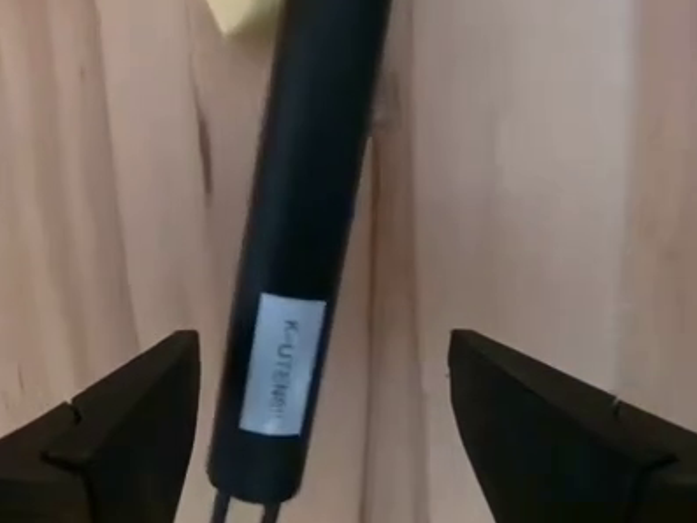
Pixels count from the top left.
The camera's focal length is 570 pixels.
[request] How far is pixel (194, 125) from me, looking through this camera (centimeters)?
[reply] approximately 12.8 cm
[request] How far is pixel (237, 362) from me, looking through this camera (centimeters)?
[reply] approximately 10.5 cm
[request] How far is pixel (308, 244) from me, looking through this camera (centimeters)?
[reply] approximately 10.1 cm
